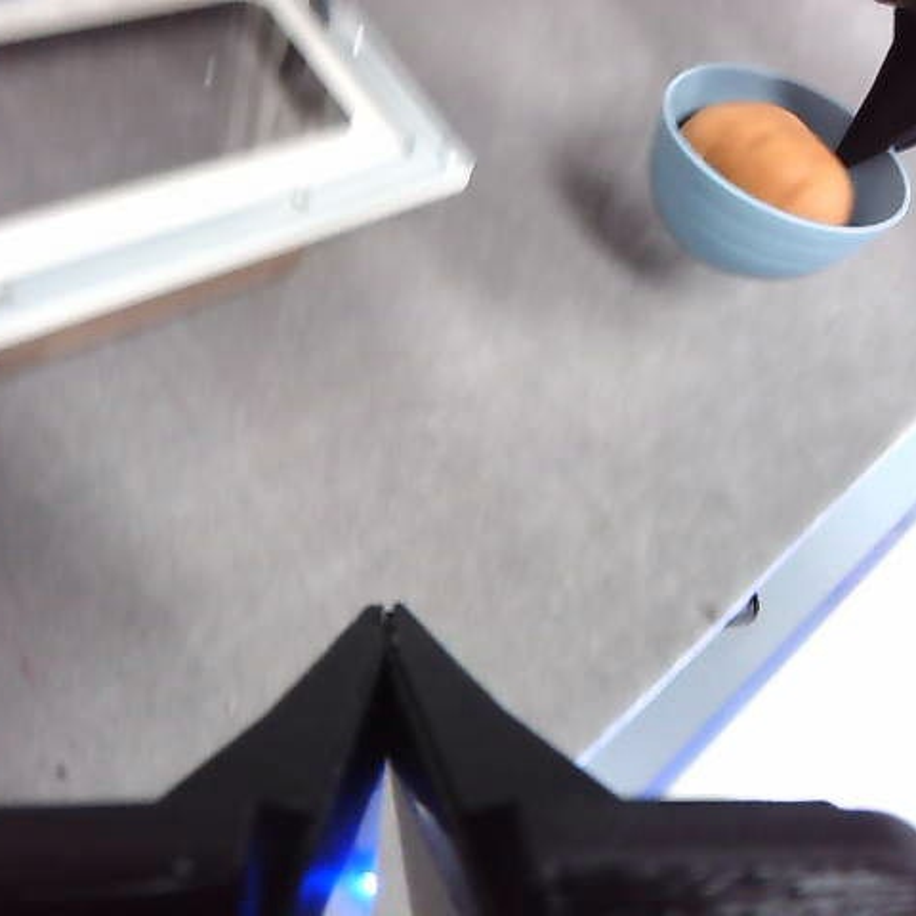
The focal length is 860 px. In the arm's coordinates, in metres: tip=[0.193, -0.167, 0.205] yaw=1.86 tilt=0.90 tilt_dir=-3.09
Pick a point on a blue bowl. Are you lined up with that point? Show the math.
Blue bowl: pixel (724, 228)
Where the gripper would land if lowered straight down: (216, 829)
Gap right in the image ≈ 0.194 m
Gap up in the image ≈ 0.250 m
Image right, in the arm's axes = (cos(yaw), sin(yaw)) = (cos(1.86), sin(1.86)) = (-0.285, 0.958)
Image up, in the arm's axes = (-sin(yaw), cos(yaw)) = (-0.958, -0.285)
Move = gap right × image right + gap up × image up = 0.194 × (-0.285, 0.958) + 0.250 × (-0.958, -0.285) = (-0.295, 0.115) m
Target = tip + move = (0.193, -0.167) + (-0.295, 0.115) = (-0.102, -0.052) m
Distance to move = √((-0.295)² + 0.115²) = 0.317 m
Lined up (within 0.02 m)? 0.317 ≥ 0.02, so no
